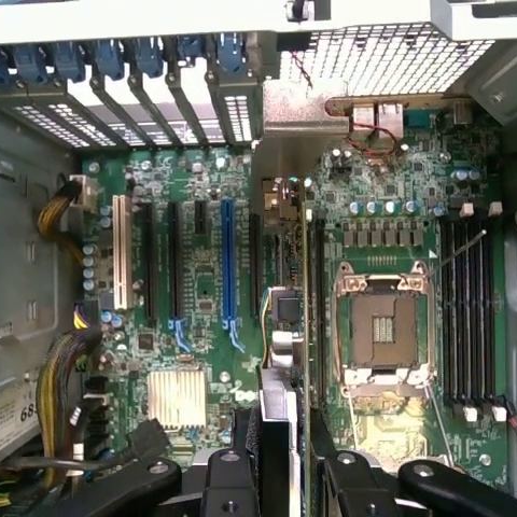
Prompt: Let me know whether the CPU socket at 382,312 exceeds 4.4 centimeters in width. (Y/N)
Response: Y

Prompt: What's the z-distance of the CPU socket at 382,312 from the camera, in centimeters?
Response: Somewhere near 31.9 centimeters.

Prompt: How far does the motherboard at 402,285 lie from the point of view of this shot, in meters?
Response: 0.319 meters from the camera.

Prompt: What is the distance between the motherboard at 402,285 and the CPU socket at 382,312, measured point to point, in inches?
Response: About 1.0 inches, straight-line.

